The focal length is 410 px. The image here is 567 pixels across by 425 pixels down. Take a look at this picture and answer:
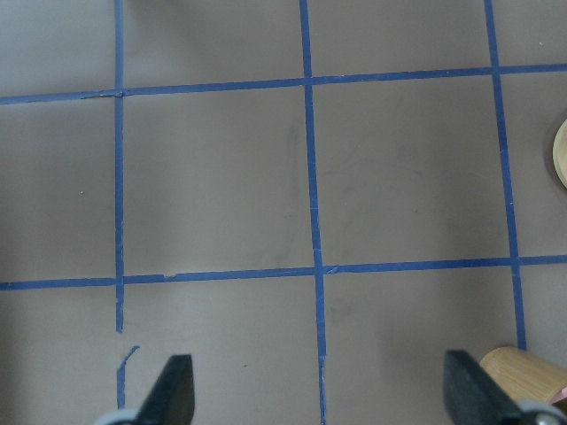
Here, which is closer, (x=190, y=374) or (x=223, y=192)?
(x=190, y=374)

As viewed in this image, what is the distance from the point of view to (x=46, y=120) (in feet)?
1.73

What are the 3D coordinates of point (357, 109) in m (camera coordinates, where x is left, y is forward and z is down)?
(-0.090, 0.517, -0.130)

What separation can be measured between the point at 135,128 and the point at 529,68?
0.50 meters

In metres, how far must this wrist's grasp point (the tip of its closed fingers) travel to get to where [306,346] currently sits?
0.35

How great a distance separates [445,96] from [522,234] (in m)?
0.19

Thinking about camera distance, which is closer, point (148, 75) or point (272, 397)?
point (272, 397)

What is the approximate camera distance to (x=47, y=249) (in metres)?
0.51

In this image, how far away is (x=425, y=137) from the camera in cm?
51.2

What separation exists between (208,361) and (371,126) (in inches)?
13.82

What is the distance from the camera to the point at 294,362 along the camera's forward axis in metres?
0.49

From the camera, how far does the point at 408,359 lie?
0.49 m

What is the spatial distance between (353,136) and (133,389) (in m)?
0.41

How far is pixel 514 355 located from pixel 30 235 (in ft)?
1.94

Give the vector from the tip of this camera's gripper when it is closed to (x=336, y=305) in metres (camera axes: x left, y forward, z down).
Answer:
(-0.050, 0.338, 0.055)

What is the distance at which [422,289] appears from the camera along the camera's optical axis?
497mm

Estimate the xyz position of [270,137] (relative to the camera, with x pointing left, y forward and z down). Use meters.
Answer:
(0.018, 0.517, -0.094)

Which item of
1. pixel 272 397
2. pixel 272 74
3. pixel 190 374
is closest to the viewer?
pixel 190 374

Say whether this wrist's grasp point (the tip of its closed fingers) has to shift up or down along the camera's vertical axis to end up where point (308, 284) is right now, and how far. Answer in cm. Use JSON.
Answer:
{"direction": "down", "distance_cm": 3.0}

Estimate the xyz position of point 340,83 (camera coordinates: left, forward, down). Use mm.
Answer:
(-70, 520, -163)

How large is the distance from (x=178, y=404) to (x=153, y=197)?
16.44 inches

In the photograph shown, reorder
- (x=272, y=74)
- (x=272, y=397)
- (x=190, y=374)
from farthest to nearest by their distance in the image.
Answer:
(x=272, y=74), (x=272, y=397), (x=190, y=374)

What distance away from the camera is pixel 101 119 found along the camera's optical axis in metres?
0.53

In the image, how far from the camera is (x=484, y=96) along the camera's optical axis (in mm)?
514

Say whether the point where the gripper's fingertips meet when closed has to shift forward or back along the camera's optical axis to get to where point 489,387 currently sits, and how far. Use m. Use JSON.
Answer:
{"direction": "back", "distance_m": 0.042}

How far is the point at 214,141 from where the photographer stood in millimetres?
518

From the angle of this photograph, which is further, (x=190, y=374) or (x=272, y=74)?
(x=272, y=74)
